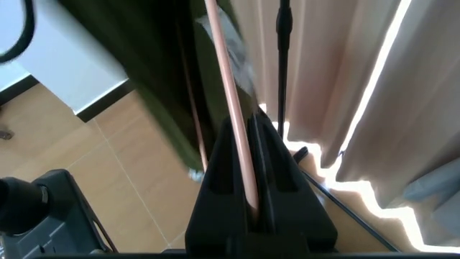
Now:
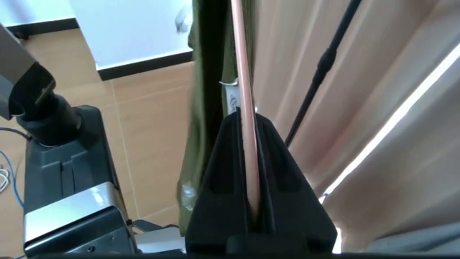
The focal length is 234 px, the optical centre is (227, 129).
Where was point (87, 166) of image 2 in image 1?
[69, 239]
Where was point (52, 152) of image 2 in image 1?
[26, 238]
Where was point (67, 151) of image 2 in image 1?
[42, 231]
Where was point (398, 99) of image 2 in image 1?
[378, 32]
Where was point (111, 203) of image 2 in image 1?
out of view
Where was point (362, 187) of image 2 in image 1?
[374, 136]
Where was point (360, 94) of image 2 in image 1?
[335, 42]
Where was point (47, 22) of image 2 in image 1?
[11, 86]
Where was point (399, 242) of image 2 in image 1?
[433, 180]
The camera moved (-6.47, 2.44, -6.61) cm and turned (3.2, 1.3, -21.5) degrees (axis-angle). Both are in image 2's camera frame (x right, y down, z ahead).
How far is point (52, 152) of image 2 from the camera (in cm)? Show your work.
Match in image 1: (26, 238)
Lens distortion: small
Without the rotation = (26, 238) rotated by (-3.2, -1.3, 21.5) degrees = (-17, 170)
Disparity in x = -17 - 52 = -69 px
Pixels from centre = -17 - 227 = -244 px
Depth = (focal length × move right - pixels from centre × move ahead) / disparity = (234 × (-6.47) - (-244) × (-6.61)) / (-69) = (-1513.98 - 1612.84) / (-69) = -3126.82 / (-69) = 45.3 cm
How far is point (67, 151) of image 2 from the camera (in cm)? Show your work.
Match in image 1: (42, 231)
Lens distortion: small
Without the rotation = (42, 231) rotated by (-3.2, -1.3, 21.5) degrees = (2, 169)
Disparity in x = 2 - 67 = -65 px
Pixels from centre = 2 - 227 = -225 px
Depth = (focal length × move right - pixels from centre × move ahead) / disparity = (234 × (-6.47) - (-225) × (-6.61)) / (-65) = (-1513.98 - 1487.25) / (-65) = -3001.23 / (-65) = 46.2 cm
